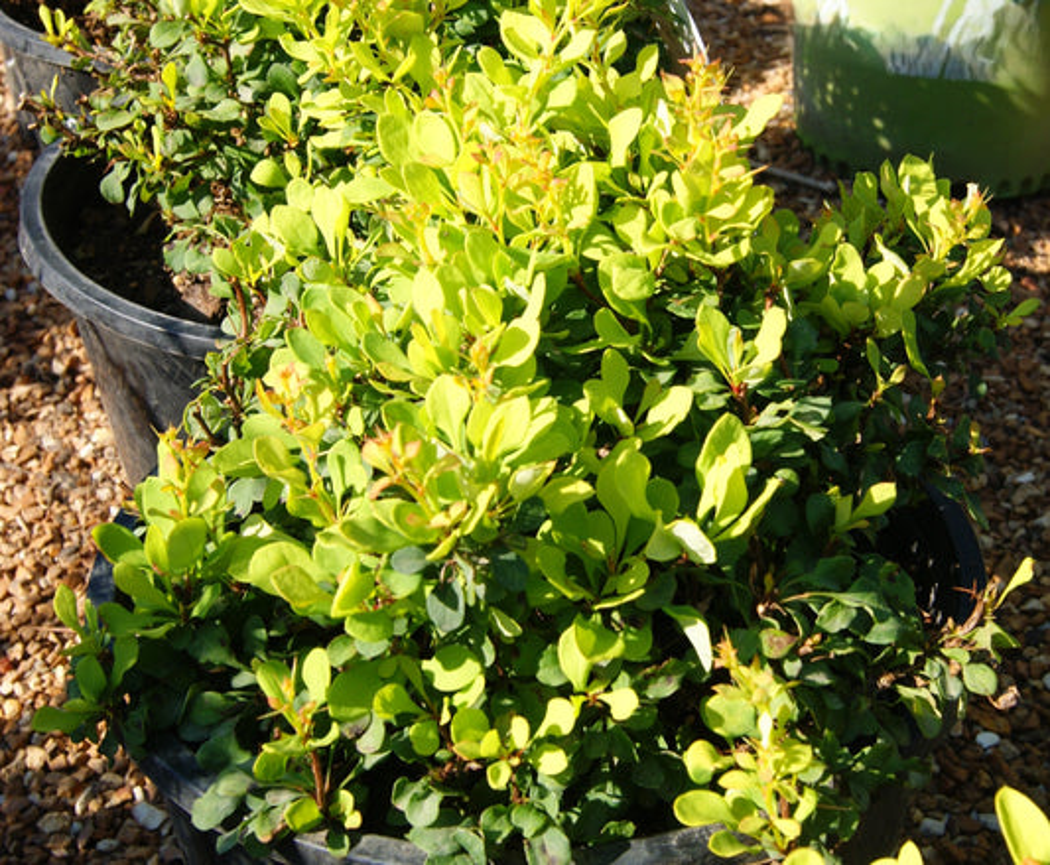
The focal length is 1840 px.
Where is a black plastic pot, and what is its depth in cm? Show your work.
Location: (113, 322)
Opposite edges: (34, 164), (152, 467)
Span in pixels = √((152 - 34)² + (467 - 164)²) = 325 px
Actual span ≈ 13.3 cm
Depth = focal length · actual span / span in pixels = 1840 · 13.3 / 325 = 75.3 cm
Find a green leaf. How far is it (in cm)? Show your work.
Location: (696, 633)
Opposite edges: (680, 607), (714, 665)
Span in pixels = √((714 - 680)² + (665 - 607)²) = 67 px
Actual span ≈ 1.8 cm
Depth = focal length · actual span / span in pixels = 1840 · 1.8 / 67 = 49.4 cm
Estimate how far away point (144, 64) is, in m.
0.705
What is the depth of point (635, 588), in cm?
49.8
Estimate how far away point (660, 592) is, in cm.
50.1
